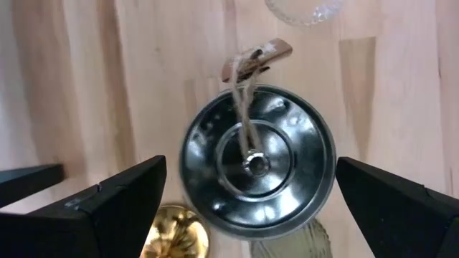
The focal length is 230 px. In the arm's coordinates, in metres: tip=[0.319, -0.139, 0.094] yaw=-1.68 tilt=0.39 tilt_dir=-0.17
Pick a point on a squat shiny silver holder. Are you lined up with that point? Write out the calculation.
Squat shiny silver holder: pixel (258, 161)
Spot straight below the gripper: (252, 171)
Offset right in the picture ≈ 0.002 m
Offset up in the picture ≈ 0.005 m
Picture right, in the arm's axes = (cos(yaw), sin(yaw)) = (cos(-1.68), sin(-1.68)) = (-0.109, -0.994)
Picture up, in the arm's axes = (-sin(yaw), cos(yaw)) = (0.994, -0.109)
Move = offset right × picture right + offset up × picture up = 0.002 × (-0.109, -0.994) + 0.005 × (0.994, -0.109) = (0.005, -0.003) m
Target = tip + move = (0.319, -0.139) + (0.005, -0.003) = (0.324, -0.142) m
Distance to move = √(0.005² + (-0.003)²) = 0.006 m
Lined up (within 0.02 m)? 0.006 < 0.02, so yes
